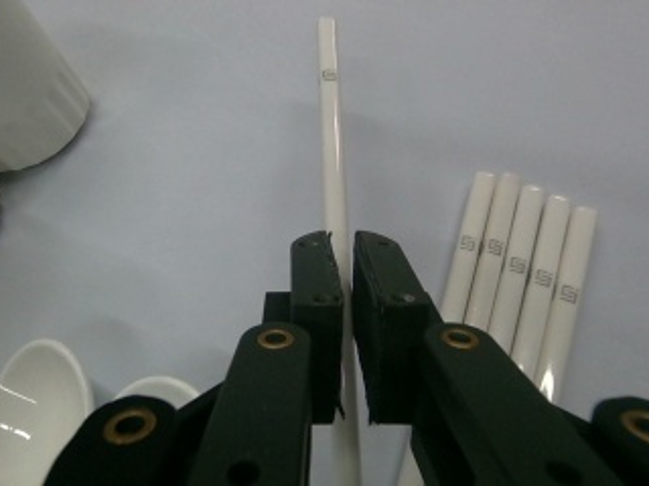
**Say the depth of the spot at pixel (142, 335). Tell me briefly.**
The spot at pixel (142, 335) sits about 0.154 metres away.

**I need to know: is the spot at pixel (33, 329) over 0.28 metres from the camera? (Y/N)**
N

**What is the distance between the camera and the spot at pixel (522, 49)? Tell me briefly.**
The spot at pixel (522, 49) sits about 0.188 metres away.

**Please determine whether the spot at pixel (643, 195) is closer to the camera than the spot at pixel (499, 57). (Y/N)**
Y

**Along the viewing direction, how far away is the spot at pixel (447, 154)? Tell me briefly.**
It's roughly 0.170 metres from the lens.

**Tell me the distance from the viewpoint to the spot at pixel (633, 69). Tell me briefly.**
0.174 metres, roughly.

